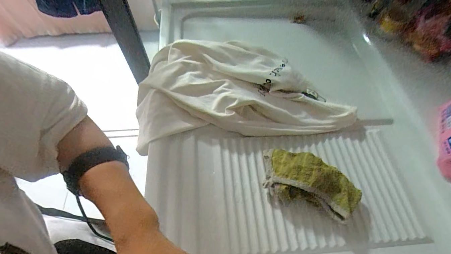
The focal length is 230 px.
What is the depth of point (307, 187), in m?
0.349
